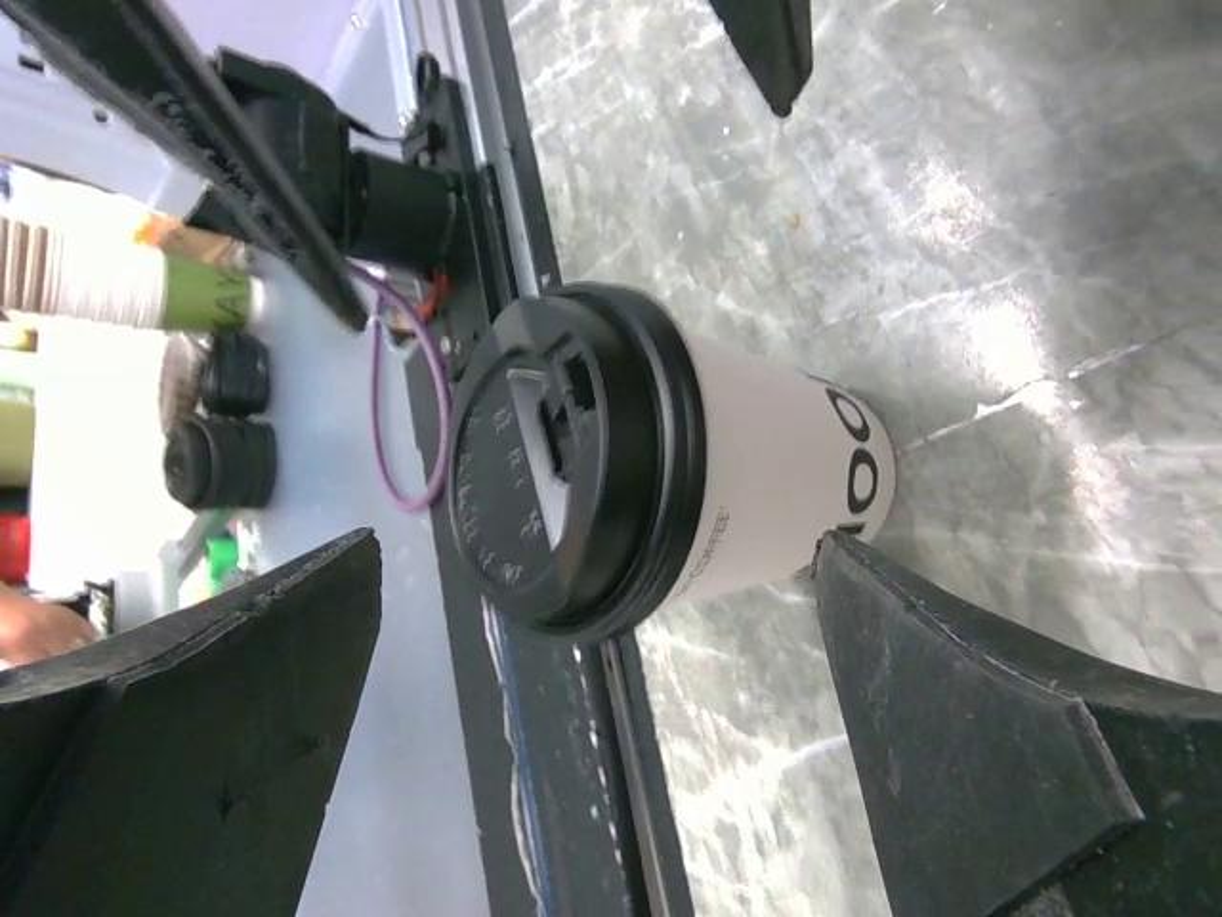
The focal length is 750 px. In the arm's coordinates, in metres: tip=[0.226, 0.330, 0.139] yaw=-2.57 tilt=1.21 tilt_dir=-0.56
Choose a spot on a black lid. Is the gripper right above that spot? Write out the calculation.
Black lid: at (562, 459)
Spot straight below the gripper: (649, 548)
Gap right in the picture ≈ -0.020 m
Gap up in the picture ≈ 0.020 m
Picture right, in the arm's axes = (cos(yaw), sin(yaw)) = (cos(-2.57), sin(-2.57)) = (-0.841, -0.541)
Picture up, in the arm's axes = (-sin(yaw), cos(yaw)) = (0.541, -0.841)
Move = gap right × picture right + gap up × picture up = -0.020 × (-0.841, -0.541) + 0.020 × (0.541, -0.841) = (0.028, -0.006) m
New position = tip + move = (0.226, 0.330) + (0.028, -0.006) = (0.254, 0.324) m
Length of the move = √(0.028² + (-0.006)²) = 0.029 m
Lined up (within 0.02 m)? 0.029 ≥ 0.02, so no
